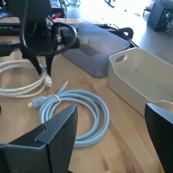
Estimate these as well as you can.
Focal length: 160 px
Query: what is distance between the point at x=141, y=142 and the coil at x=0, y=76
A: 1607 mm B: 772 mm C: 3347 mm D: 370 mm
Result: D
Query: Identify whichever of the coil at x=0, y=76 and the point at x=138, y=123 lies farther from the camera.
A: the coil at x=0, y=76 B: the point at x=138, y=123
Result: A
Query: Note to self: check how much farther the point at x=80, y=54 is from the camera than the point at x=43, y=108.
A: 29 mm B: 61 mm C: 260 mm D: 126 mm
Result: D
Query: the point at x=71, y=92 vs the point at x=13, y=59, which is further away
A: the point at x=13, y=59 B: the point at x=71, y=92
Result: A
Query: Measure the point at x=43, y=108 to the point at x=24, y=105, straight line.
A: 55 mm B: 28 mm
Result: A
